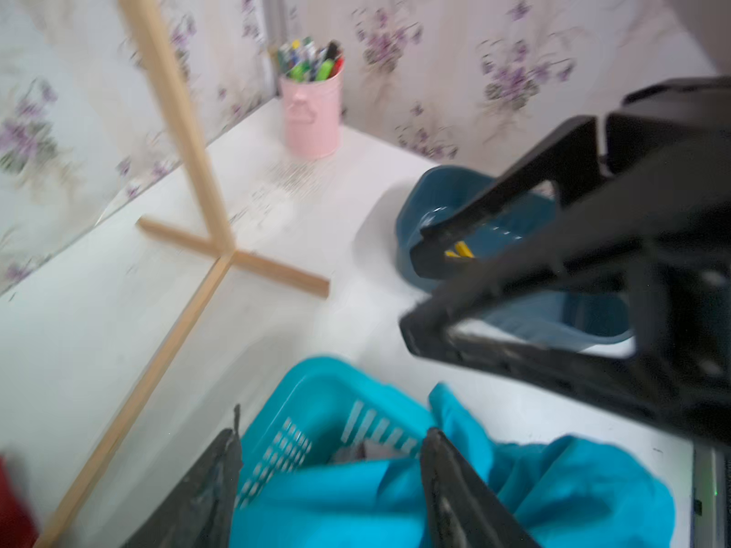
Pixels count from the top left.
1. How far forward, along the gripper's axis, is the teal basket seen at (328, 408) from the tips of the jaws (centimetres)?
approx. 10.8 cm
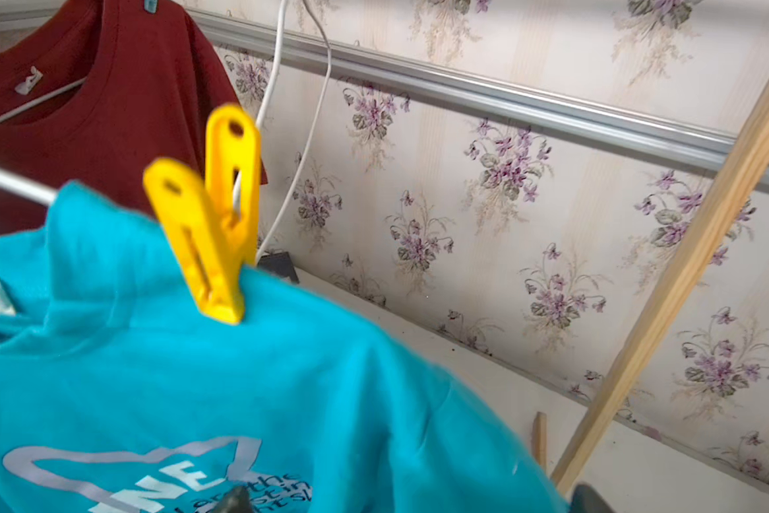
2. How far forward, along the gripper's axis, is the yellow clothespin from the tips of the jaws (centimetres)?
approx. 4.6 cm
